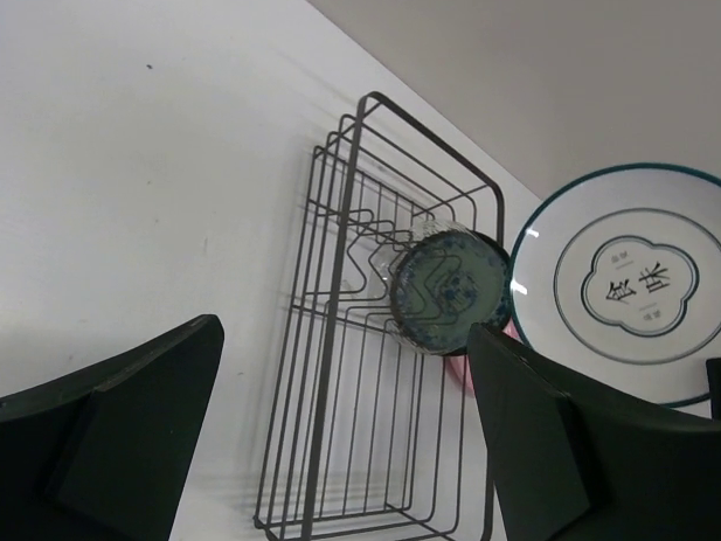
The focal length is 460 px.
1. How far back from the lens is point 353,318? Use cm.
51.2cm
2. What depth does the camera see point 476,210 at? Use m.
0.733m
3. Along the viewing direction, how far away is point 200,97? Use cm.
41.1cm
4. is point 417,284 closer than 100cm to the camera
yes
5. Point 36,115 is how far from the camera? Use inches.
12.6in
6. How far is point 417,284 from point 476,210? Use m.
0.246m
